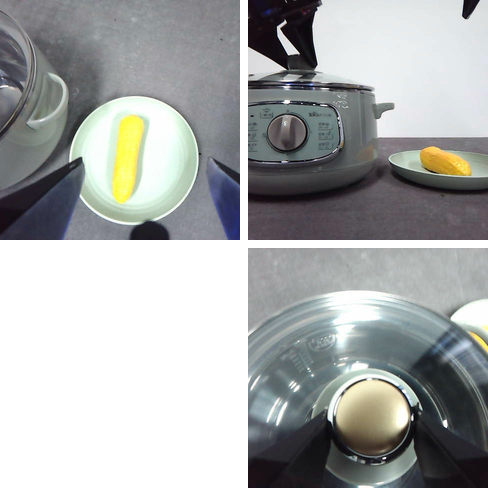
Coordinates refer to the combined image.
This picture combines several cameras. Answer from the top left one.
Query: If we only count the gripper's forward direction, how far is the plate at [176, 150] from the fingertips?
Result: About 0.218 meters.
